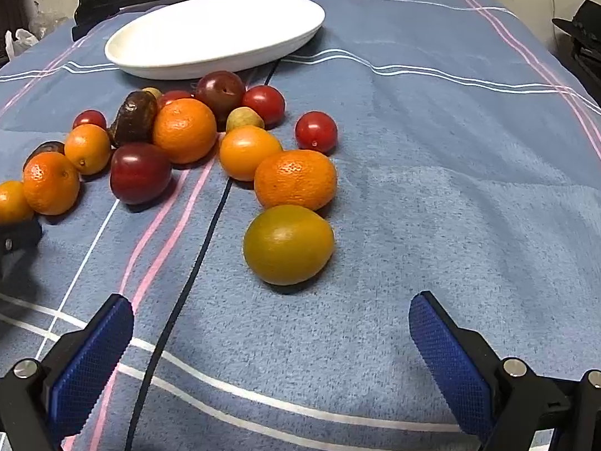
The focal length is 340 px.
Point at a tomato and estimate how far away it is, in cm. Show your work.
Location: (315, 127)
Edge pixels: (295, 126), (337, 135)
Size in pixels = √((337 - 295)² + (135 - 126)²) = 43 px
Physical size ≈ 2.8 cm
Depth = focal length × physical size / size in pixels = 340 × 2.8 / 43 = 22.1 cm
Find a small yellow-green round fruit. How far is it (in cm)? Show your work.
Location: (241, 117)
Edge pixels: (226, 120), (260, 117)
Size in pixels = √((260 - 226)² + (120 - 117)²) = 34 px
Physical size ≈ 2.3 cm
Depth = focal length × physical size / size in pixels = 340 × 2.3 / 34 = 23.0 cm
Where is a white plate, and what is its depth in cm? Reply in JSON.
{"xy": [232, 32], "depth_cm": 39.1}
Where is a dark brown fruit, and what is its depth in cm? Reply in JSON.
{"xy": [133, 125], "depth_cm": 20.1}
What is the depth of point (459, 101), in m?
0.264
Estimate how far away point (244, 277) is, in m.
0.169
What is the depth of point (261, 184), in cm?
17.8
